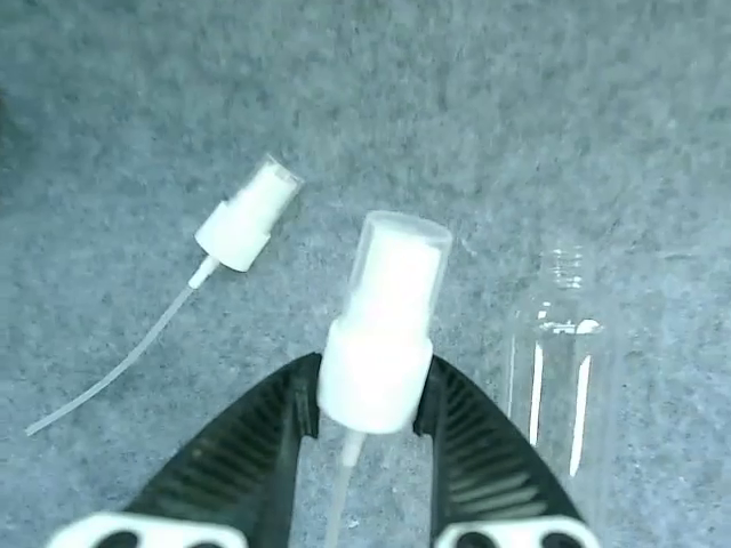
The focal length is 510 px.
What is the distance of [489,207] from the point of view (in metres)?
0.19

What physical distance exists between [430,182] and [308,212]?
0.05 meters

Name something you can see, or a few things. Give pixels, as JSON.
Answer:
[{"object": "clear cap", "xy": [384, 321]}]

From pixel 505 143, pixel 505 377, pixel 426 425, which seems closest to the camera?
pixel 426 425

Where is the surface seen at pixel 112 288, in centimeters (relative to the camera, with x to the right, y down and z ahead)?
(-10.8, 0.5, 21.0)

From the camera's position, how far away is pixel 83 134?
0.20 m

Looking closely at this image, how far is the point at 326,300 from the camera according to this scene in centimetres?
20.6

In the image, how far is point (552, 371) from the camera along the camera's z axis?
0.683 ft

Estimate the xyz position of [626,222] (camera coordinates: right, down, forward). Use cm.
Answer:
(9.3, -2.0, 19.3)

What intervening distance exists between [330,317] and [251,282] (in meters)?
0.04

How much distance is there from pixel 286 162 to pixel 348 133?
0.086ft

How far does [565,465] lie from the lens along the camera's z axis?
21.7 cm

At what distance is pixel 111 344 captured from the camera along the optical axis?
21.5cm

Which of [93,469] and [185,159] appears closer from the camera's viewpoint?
[185,159]

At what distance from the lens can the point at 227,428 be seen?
97 millimetres

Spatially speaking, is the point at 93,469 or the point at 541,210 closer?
the point at 541,210

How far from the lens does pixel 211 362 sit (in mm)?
215

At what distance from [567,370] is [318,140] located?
133 mm
